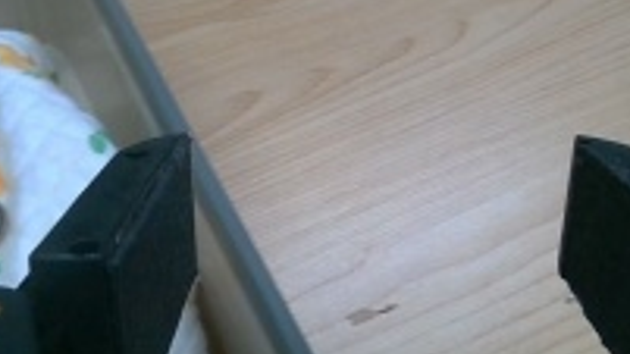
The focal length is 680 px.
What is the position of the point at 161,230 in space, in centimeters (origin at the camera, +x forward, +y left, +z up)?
(8.6, 1.9, -0.7)

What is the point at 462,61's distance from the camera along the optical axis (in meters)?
0.328

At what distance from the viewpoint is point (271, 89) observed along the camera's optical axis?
1.006 feet

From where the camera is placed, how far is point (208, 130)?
0.290 metres

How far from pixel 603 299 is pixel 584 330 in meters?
0.175

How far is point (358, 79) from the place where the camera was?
1.033 ft

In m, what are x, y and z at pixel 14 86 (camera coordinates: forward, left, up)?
(0.205, 0.091, 0.028)

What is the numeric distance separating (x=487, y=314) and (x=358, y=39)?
0.147 m

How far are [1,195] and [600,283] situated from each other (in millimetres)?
160

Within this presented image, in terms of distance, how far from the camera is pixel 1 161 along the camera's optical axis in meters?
0.195

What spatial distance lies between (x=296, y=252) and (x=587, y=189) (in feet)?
0.569

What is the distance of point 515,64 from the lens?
330mm

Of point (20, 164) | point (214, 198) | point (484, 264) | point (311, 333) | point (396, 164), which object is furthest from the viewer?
point (396, 164)

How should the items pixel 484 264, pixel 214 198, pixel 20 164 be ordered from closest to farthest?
1. pixel 214 198
2. pixel 20 164
3. pixel 484 264

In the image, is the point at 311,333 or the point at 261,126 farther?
the point at 261,126

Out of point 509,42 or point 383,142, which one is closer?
point 383,142

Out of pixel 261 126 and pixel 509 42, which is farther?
pixel 509 42

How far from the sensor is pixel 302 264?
0.258 metres

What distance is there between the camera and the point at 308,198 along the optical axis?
275 mm

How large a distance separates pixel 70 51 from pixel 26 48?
34 millimetres

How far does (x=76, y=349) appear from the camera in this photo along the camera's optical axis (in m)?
0.074

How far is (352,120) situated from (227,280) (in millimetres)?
145

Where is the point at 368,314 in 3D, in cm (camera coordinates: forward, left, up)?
(24.9, -1.9, -5.0)
